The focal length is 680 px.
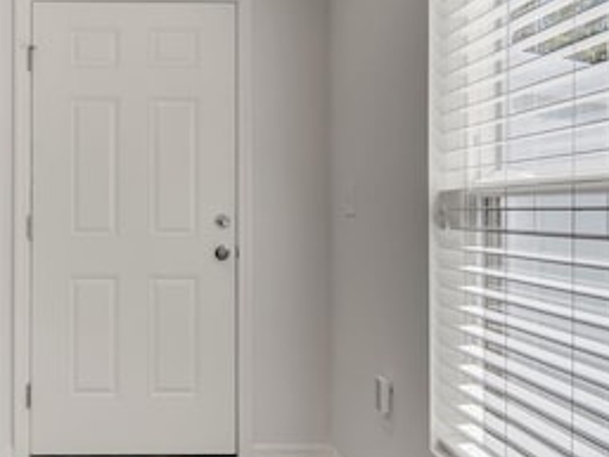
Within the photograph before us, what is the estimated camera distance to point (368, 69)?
2.43 meters

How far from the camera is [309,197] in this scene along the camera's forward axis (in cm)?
302

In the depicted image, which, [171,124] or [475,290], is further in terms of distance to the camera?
[171,124]

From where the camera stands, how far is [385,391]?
231 centimetres

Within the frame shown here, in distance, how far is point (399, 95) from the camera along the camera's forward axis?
2152 mm

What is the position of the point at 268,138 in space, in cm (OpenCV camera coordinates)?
(-17, -40, 297)

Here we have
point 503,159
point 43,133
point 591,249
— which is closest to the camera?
point 591,249

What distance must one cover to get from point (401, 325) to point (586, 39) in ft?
3.52

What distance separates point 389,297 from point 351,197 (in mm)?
517

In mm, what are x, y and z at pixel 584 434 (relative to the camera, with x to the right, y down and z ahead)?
(477, 361, 1374)

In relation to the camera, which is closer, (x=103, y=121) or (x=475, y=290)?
(x=475, y=290)

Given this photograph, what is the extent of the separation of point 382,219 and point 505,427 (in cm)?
83

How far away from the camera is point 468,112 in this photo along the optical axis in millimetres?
1820

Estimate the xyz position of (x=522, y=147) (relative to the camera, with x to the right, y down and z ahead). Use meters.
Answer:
(0.45, -0.18, 1.59)

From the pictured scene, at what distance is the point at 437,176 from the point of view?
1955 mm

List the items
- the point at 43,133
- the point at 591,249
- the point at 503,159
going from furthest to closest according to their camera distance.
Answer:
the point at 43,133 > the point at 503,159 > the point at 591,249

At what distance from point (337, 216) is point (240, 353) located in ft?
2.39

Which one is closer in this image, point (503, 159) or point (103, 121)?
point (503, 159)

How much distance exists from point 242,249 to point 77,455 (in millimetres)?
1140

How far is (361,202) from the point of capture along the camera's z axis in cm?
255

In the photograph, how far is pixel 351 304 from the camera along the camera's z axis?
8.87 ft

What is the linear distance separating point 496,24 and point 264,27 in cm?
147

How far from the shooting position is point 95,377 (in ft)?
9.36
